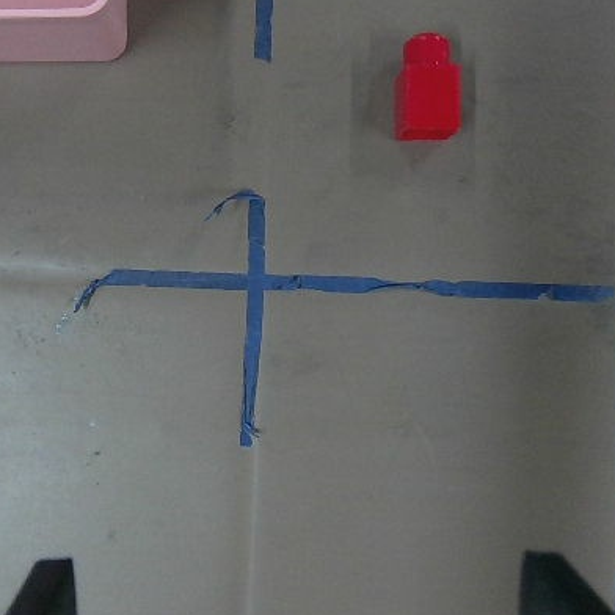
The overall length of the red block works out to 6 cm.
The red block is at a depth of 41 cm.
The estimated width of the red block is 4 cm.
